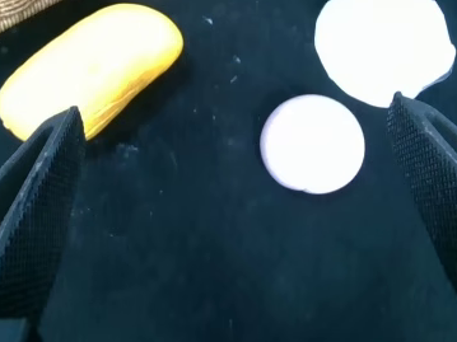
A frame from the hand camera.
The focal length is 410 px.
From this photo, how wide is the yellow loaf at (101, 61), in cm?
5.6 centimeters

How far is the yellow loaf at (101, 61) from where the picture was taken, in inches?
9.3 inches

